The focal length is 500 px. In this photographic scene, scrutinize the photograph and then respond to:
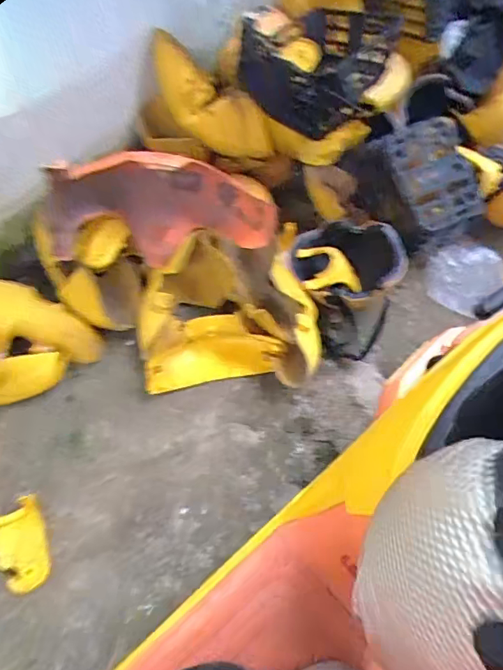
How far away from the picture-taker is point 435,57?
4.751ft

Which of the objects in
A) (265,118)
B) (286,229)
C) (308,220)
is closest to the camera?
(265,118)

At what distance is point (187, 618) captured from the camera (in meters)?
0.699

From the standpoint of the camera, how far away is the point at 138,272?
120.4 centimetres

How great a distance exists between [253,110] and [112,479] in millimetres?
876

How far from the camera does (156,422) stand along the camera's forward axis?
1.126 meters

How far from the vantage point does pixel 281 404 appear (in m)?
1.163

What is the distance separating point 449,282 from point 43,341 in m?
1.013

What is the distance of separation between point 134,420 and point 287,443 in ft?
1.139

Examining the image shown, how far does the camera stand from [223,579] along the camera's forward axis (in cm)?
71.8

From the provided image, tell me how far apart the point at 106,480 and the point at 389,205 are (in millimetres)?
955

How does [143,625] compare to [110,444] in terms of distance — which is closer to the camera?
[143,625]

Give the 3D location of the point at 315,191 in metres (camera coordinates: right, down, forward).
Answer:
(0.170, -0.385, 1.341)

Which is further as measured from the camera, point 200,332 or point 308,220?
point 308,220

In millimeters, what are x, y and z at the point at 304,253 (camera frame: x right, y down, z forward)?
(131, -200, 1229)

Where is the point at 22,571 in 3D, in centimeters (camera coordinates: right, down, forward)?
(-43.7, 45.0, 95.4)

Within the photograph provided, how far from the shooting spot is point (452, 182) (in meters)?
1.272

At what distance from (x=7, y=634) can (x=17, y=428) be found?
1.256 feet

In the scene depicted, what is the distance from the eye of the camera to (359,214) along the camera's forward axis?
1342mm

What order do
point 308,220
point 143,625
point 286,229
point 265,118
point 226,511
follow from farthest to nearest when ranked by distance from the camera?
point 308,220 > point 286,229 > point 265,118 > point 226,511 > point 143,625

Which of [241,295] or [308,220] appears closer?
[241,295]

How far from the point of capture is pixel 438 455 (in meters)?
0.334

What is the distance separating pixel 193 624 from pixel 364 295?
78.5cm
